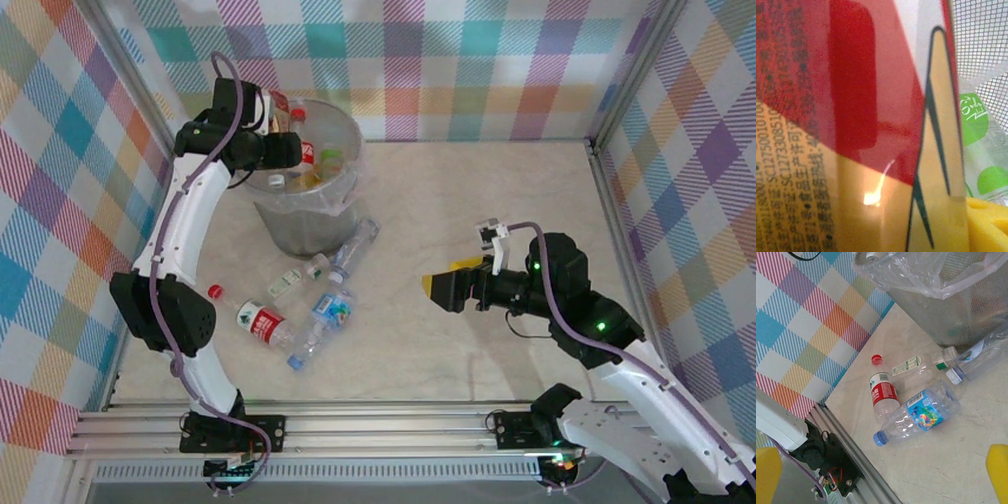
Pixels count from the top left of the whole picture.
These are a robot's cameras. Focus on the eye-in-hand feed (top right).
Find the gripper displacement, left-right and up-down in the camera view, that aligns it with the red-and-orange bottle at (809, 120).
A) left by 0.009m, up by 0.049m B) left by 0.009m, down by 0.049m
A)
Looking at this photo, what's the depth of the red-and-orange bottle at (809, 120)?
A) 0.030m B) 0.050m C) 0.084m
B)
